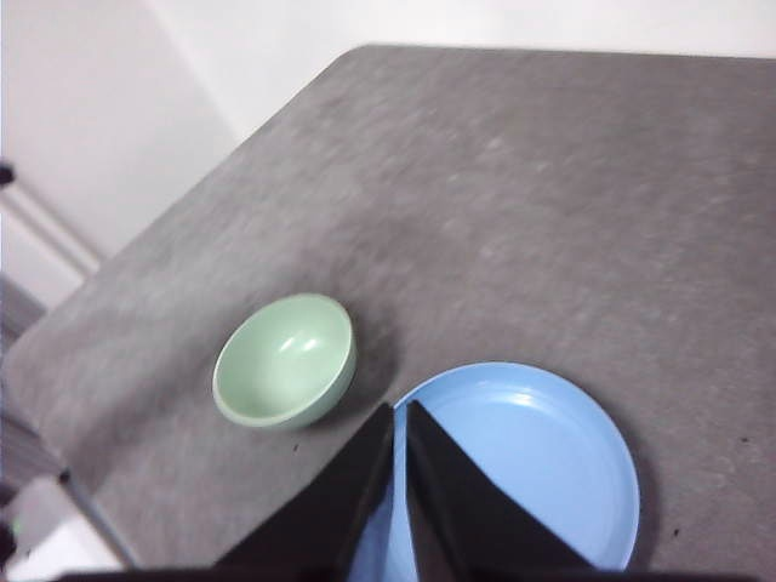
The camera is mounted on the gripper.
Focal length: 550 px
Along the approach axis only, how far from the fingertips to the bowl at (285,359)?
375mm
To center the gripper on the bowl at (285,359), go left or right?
Left
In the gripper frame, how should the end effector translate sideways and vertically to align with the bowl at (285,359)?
Left 111mm; down 188mm
